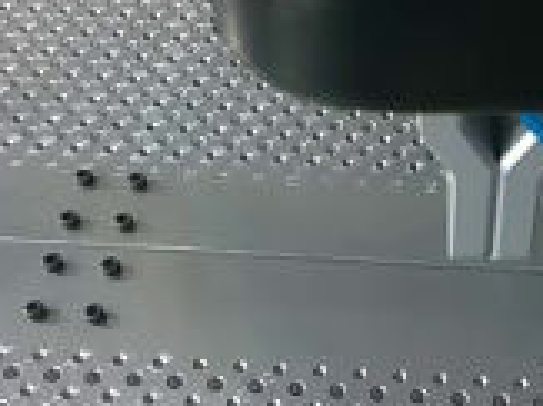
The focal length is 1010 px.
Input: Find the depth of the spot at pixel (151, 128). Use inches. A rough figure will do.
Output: About 24 inches.
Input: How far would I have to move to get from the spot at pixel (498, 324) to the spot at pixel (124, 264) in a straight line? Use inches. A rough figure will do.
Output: About 8 inches.
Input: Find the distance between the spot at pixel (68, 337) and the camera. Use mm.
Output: About 530 millimeters.
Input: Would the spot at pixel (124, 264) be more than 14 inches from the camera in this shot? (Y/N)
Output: Y.
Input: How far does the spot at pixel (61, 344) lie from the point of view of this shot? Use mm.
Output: About 528 millimeters.
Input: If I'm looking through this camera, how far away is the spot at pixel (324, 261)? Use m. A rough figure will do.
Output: About 0.55 meters.
